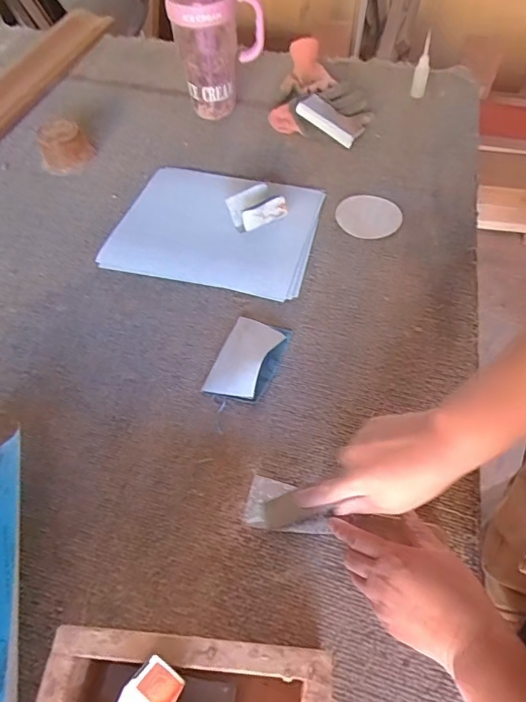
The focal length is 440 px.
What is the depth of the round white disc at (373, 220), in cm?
65.8
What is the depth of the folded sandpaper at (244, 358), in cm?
51.0
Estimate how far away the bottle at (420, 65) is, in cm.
84.1
